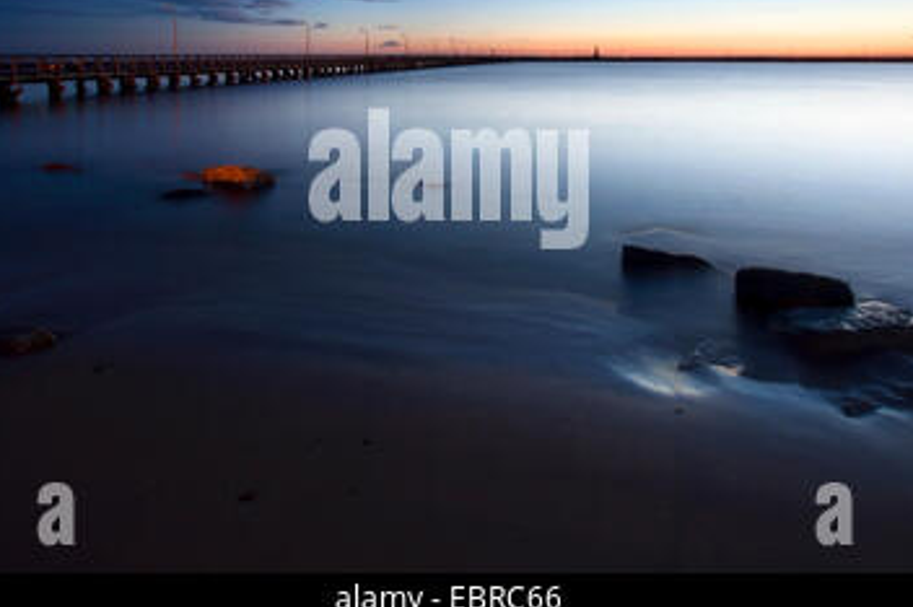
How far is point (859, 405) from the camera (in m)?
4.113
